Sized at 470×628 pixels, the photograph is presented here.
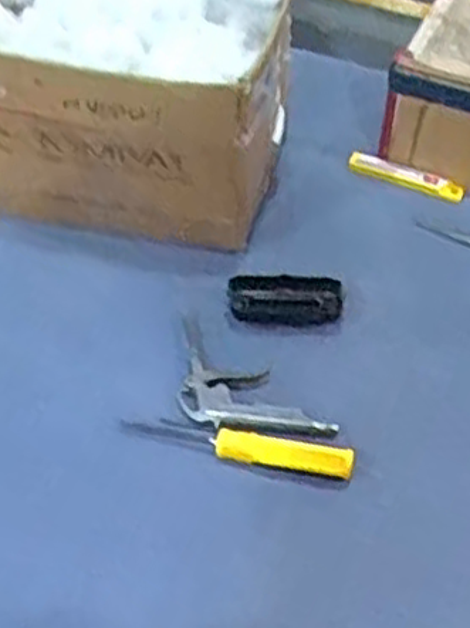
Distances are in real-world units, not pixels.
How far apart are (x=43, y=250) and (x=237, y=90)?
24.8cm

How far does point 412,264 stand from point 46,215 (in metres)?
0.387

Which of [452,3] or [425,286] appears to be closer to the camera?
[425,286]

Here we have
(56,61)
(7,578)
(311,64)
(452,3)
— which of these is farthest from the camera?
(311,64)

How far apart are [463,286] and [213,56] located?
34.6 centimetres

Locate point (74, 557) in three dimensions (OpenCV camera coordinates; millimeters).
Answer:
(-127, 193, 723)

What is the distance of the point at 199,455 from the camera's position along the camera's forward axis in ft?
2.535

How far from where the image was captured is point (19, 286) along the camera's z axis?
0.868 metres

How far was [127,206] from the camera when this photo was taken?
0.940 meters

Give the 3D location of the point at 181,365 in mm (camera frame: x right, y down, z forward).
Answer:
(-49, 47, 833)

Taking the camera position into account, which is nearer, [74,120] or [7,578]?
[7,578]

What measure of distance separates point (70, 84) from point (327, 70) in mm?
540

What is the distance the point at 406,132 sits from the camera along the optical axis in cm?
111.1

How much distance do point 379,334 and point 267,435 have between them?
8.35 inches

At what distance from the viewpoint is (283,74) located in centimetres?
102.0

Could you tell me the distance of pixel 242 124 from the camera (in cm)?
86.3

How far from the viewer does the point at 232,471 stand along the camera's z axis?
763 millimetres

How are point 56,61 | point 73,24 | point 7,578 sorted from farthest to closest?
point 73,24
point 56,61
point 7,578

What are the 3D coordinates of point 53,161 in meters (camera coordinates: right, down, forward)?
(-0.177, -0.148, 0.915)

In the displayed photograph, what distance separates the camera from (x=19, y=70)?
2.794 feet

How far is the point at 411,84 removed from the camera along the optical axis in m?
1.027

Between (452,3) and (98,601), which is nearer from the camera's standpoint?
(98,601)

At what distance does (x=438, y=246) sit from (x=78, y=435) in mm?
442
